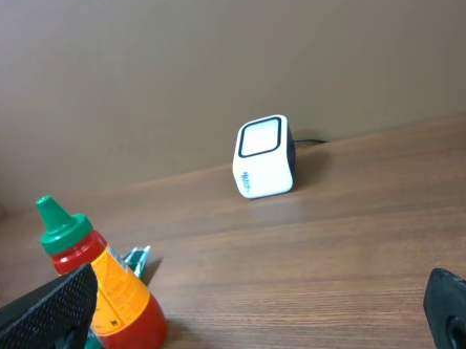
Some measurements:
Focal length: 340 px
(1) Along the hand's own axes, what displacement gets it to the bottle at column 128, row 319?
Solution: left 12.2 centimetres; down 19.0 centimetres; forward 14.7 centimetres
